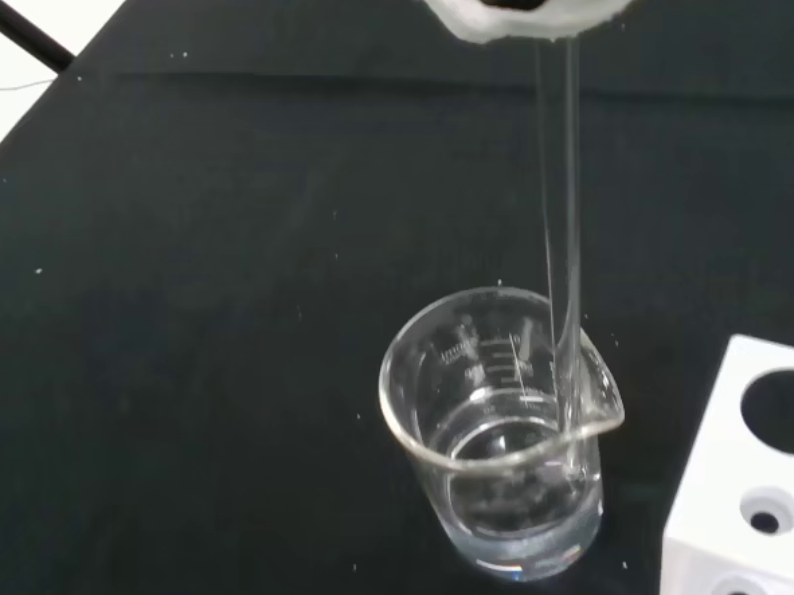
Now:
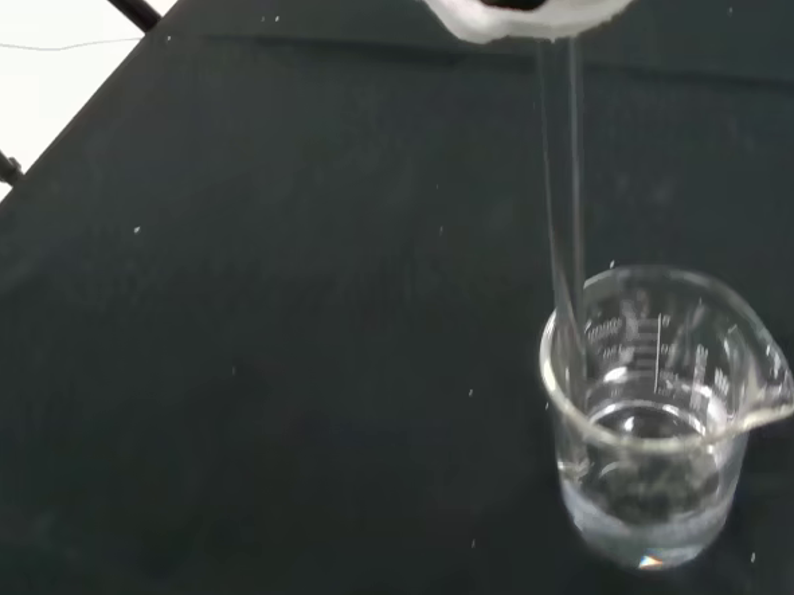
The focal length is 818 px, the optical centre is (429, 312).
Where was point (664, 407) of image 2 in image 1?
[536, 420]
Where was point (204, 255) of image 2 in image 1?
[107, 294]
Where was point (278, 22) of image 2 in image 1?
[187, 57]
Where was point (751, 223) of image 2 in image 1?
[630, 234]
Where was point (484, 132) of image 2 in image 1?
[381, 156]
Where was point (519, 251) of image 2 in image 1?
[411, 273]
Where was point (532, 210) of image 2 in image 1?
[425, 231]
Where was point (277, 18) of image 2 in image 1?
[185, 53]
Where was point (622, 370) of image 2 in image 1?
[487, 388]
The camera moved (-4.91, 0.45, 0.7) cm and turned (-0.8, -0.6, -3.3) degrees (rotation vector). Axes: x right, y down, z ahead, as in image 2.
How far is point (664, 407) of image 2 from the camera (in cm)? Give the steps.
Match in image 1: (536, 420)
Lens distortion: small
With the camera's turn undone = (536, 420) rotated by (0.8, 0.6, 3.3) degrees = (538, 415)
Shift in x = 538 - 664 = -126 px
Pixels from centre = 538 - 429 = 109 px
Depth = (focal length · move right - pixels from centre · move ahead) / shift = (818 · (-4.91) - 109 · 0.7) / (-126) = (-4016.38 - 76.3) / (-126) = -4092.68 / (-126) = 32.5 cm
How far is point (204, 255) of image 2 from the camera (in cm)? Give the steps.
Match in image 1: (107, 294)
Lens distortion: small
With the camera's turn undone = (107, 294) rotated by (0.8, 0.6, 3.3) degrees = (119, 264)
Shift in x = 119 - 204 = -85 px
Pixels from centre = 119 - 429 = -310 px
Depth = (focal length · move right - pixels from centre · move ahead) / shift = (818 · (-4.91) - (-310) · 0.7) / (-85) = (-4016.38 - (-217)) / (-85) = -3799.38 / (-85) = 44.7 cm
